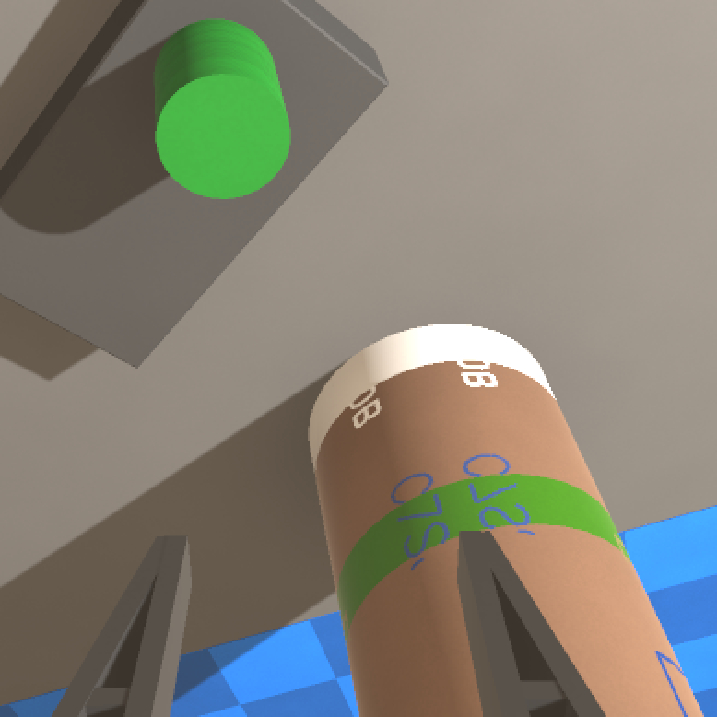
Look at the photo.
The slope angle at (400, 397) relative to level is 90 deg.
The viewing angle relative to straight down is 39 deg.
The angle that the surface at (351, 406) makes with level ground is 89 deg.
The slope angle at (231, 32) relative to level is 90 deg.
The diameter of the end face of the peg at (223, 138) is 0.023 m.
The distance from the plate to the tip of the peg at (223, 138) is 0.024 m.
